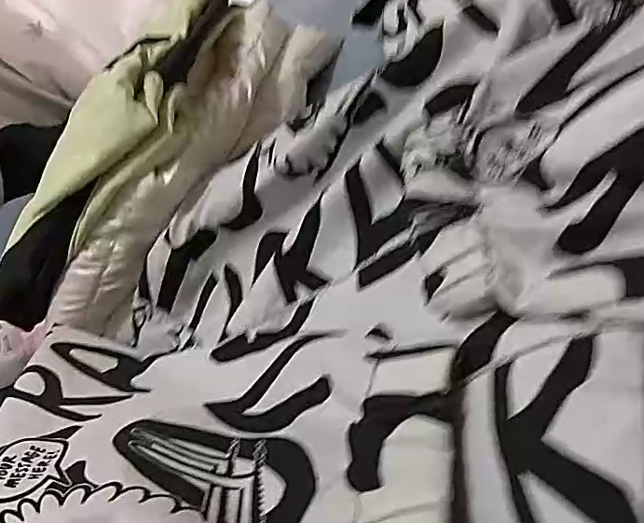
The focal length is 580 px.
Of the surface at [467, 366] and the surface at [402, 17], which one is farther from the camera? The surface at [402, 17]
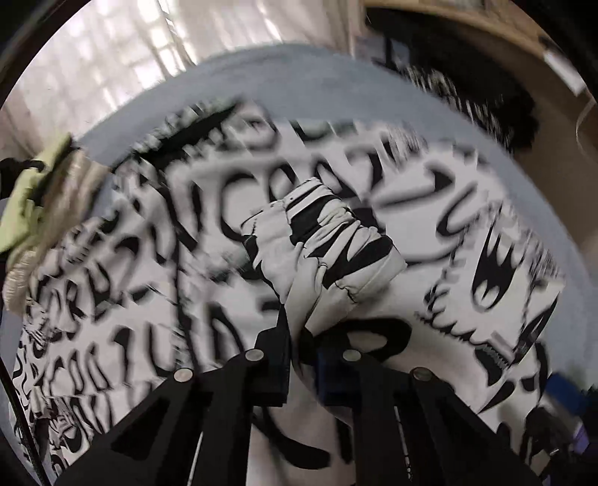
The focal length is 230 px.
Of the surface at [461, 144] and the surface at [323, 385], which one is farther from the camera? The surface at [461, 144]
